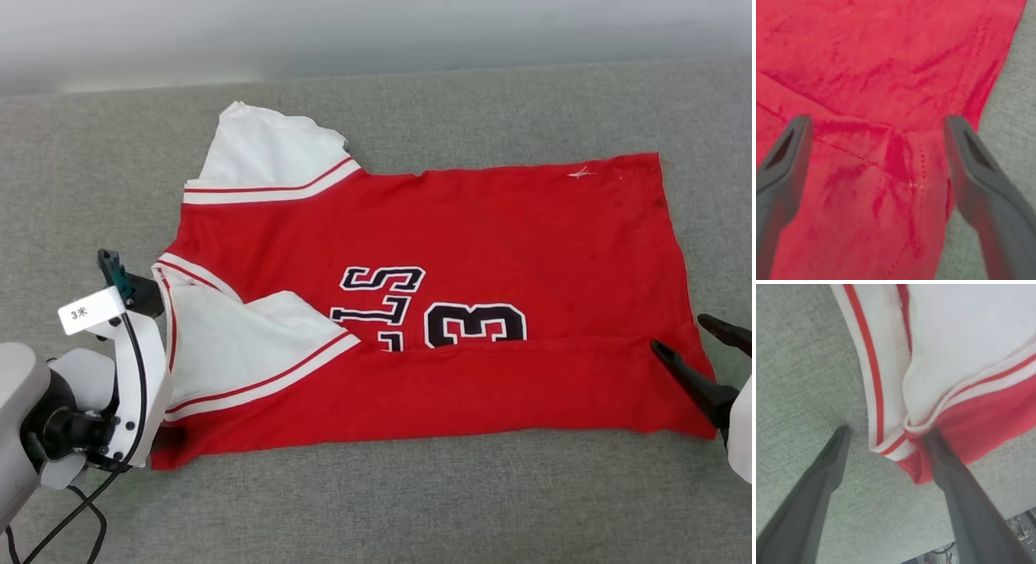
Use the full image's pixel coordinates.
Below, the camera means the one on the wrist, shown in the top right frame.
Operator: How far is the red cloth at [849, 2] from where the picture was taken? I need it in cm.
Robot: about 16 cm
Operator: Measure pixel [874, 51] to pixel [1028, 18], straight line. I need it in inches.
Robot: about 3 in
